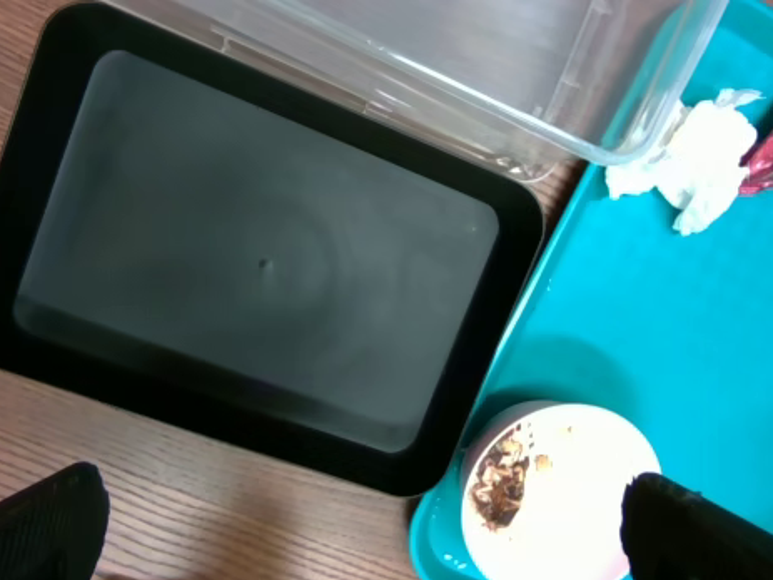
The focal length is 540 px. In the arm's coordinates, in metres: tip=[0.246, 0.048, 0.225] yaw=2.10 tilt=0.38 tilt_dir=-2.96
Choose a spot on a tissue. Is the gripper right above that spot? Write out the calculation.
Tissue: at (690, 166)
Spot straight below the gripper: (314, 320)
Gap right in the image ~ 0.216 m
Gap up in the image ~ 0.092 m
Image right, in the arm's axes = (cos(yaw), sin(yaw)) = (cos(2.10), sin(2.10)) = (-0.505, 0.863)
Image up, in the arm's axes = (-sin(yaw), cos(yaw)) = (-0.863, -0.505)
Move = gap right * image right + gap up * image up = 0.216 * (-0.505, 0.863) + 0.092 * (-0.863, -0.505) = (-0.188, 0.140) m
Goal = tip + move = (0.246, 0.048) + (-0.188, 0.140) = (0.058, 0.188) m
Distance to move = sqrt((-0.188)**2 + 0.140**2) = 0.234 m
Lined up (within 0.02 m)? 0.234 >= 0.02, so no
